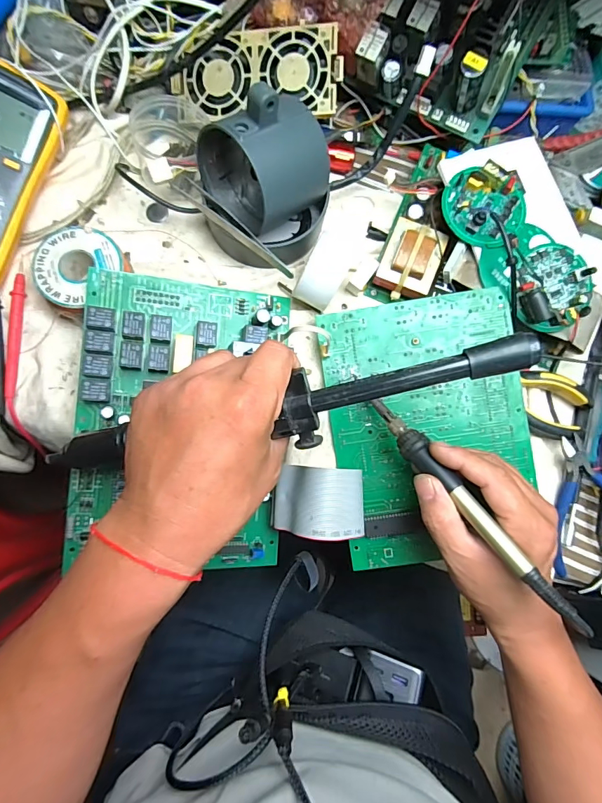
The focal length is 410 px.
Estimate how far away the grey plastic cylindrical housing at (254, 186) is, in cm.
31.9
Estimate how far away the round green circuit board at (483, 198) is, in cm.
34.3
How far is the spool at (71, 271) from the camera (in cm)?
33.2
